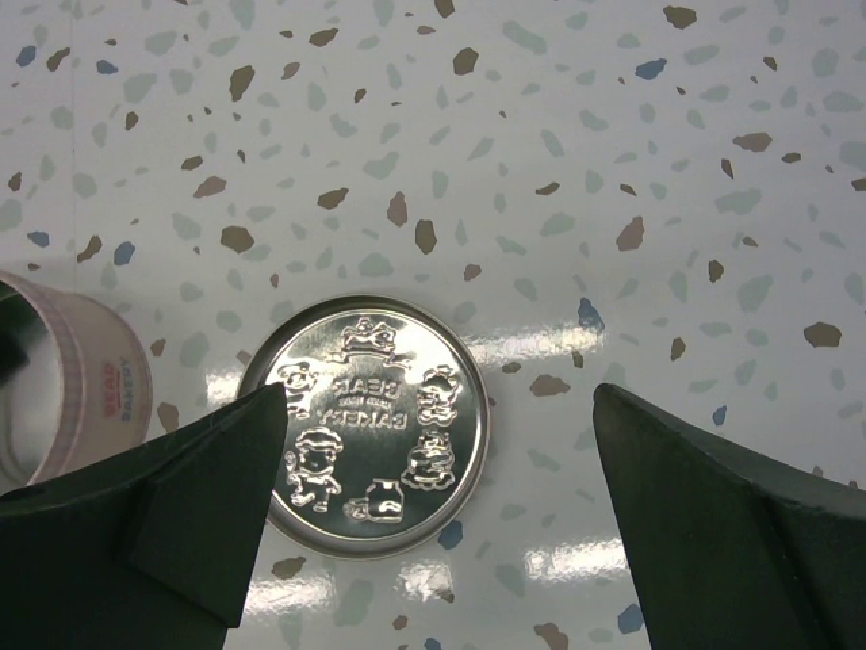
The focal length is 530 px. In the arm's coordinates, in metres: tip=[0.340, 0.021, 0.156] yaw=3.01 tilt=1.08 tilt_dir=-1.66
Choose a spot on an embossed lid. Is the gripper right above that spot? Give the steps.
Embossed lid: at (374, 428)
Going straight down, the gripper lands at: (465, 420)
Gap right in the picture ≈ -0.049 m
Gap up in the picture ≈ -0.004 m
Picture right, in the arm's axes = (cos(yaw), sin(yaw)) = (cos(3.01), sin(3.01)) = (-0.991, 0.131)
Picture up, in the arm's axes = (-sin(yaw), cos(yaw)) = (-0.131, -0.991)
Move = gap right × picture right + gap up × picture up = -0.049 × (-0.991, 0.131) + (-0.004) × (-0.131, -0.991) = (0.049, -0.002) m
New position = tip + move = (0.340, 0.021) + (0.049, -0.002) = (0.389, 0.019) m
Length of the move = √(0.049² + (-0.002)²) = 0.049 m
Lined up (within 0.02 m)? 0.049 ≥ 0.02, so no
